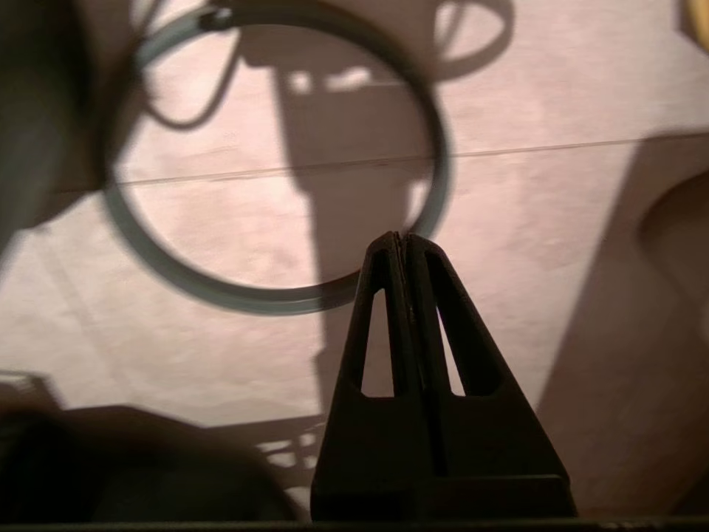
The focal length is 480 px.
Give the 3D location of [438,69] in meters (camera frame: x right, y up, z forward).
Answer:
(0.057, 0.132, 0.317)

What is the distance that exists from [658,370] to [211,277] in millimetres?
538

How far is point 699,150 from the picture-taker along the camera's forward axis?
15.06 inches

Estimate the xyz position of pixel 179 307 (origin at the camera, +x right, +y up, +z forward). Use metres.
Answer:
(-0.158, -0.038, 0.436)

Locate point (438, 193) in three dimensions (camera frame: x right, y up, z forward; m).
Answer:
(0.068, 0.058, 0.383)

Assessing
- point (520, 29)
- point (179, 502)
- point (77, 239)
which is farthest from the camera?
point (179, 502)

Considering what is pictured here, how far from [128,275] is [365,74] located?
25.6 centimetres

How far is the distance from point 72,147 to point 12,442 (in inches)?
13.68

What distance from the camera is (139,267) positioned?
1.319ft

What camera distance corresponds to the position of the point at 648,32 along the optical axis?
31.4cm

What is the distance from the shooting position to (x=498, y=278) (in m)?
0.455

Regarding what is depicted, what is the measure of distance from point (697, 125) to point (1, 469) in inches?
27.72

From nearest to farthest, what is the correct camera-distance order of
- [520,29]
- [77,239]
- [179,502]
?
[520,29] < [77,239] < [179,502]

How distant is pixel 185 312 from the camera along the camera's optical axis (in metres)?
0.440

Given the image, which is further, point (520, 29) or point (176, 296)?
point (176, 296)

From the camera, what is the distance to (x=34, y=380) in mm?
476

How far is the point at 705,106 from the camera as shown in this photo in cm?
35.5

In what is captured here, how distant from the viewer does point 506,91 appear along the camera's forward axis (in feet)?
1.091

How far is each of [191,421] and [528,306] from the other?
392 millimetres

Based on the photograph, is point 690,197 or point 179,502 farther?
point 179,502

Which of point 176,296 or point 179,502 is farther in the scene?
point 179,502

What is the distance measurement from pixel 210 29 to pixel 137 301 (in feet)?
0.801

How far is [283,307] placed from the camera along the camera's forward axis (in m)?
0.449
